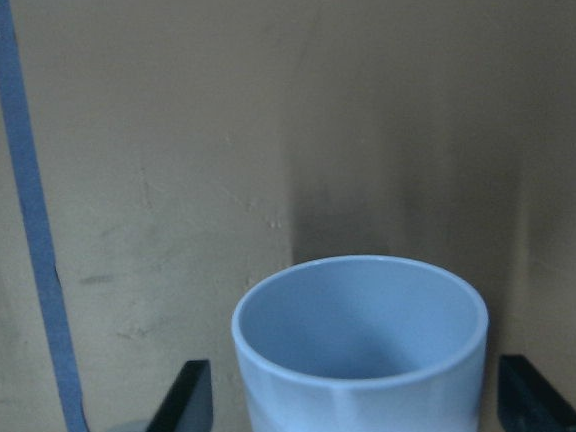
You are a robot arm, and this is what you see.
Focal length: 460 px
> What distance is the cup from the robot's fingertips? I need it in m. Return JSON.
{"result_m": 0.025}
